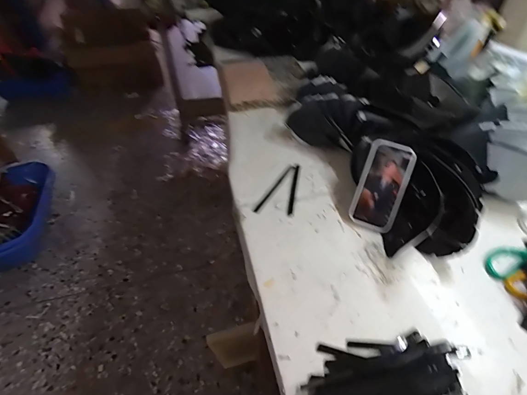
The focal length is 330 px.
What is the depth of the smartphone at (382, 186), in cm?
64.3
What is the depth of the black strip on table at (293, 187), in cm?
72.7
